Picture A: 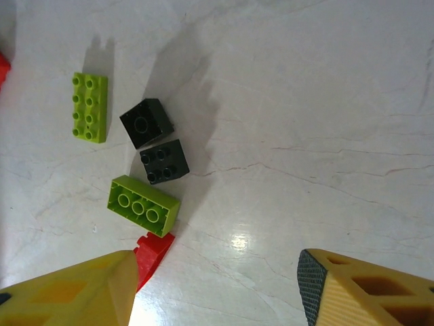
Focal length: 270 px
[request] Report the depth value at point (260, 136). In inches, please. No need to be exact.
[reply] I'd estimate 8 inches.
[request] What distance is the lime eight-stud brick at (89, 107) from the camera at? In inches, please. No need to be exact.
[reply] It's about 10 inches away.
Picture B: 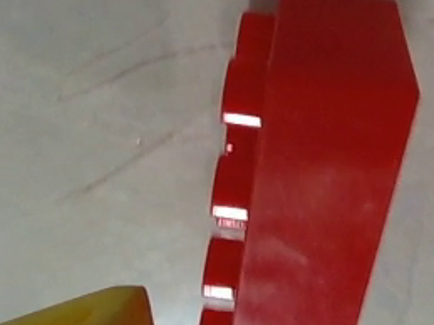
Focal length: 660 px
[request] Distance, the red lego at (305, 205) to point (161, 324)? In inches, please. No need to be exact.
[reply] Close to 3 inches.
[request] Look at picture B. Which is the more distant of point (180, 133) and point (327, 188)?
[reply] It would be point (180, 133).
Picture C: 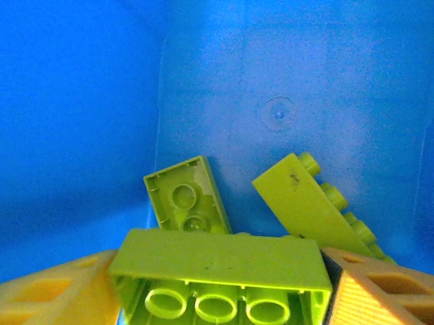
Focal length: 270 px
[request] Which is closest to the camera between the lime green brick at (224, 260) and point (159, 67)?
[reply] The lime green brick at (224, 260) is nearer.
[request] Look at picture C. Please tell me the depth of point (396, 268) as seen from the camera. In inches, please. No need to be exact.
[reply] About 3 inches.
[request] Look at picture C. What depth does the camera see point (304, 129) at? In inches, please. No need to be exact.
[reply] Depth: 5 inches.
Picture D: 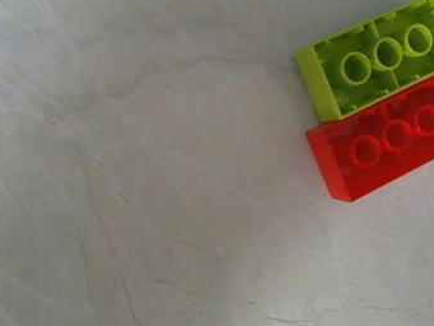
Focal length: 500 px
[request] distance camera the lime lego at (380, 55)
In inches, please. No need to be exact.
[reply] I'd say 8 inches.
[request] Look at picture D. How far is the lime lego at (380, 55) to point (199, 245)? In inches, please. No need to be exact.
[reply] Close to 4 inches.
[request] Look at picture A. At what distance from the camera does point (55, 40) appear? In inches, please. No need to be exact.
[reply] Maybe 10 inches.
